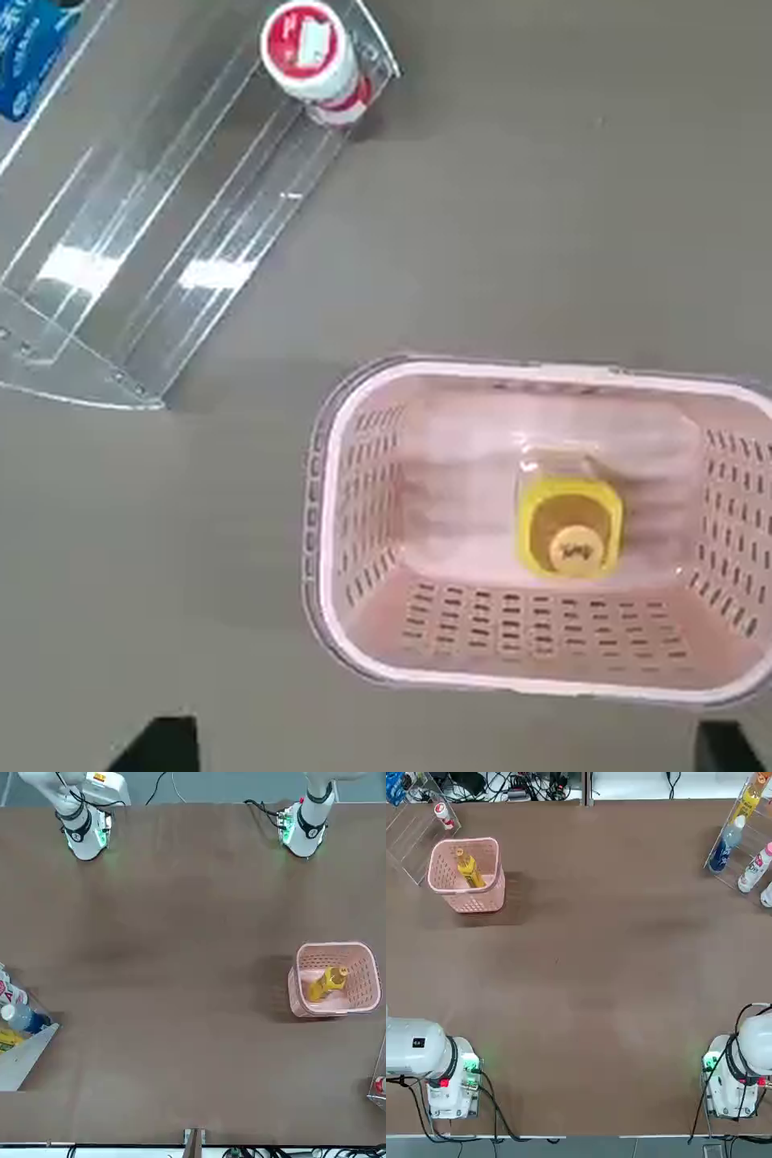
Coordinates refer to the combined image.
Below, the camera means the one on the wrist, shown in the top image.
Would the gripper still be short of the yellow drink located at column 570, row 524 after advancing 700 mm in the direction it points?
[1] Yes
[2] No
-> [2]
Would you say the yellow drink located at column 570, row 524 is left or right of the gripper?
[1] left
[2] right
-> [2]
